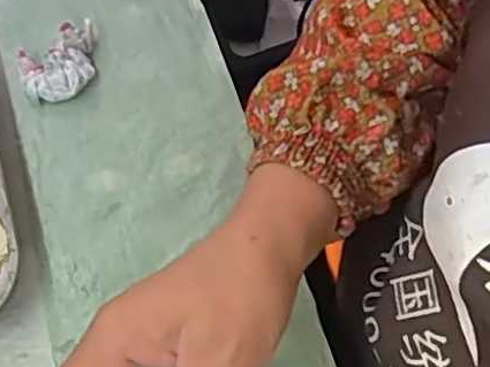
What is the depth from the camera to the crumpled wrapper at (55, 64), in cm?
43.7
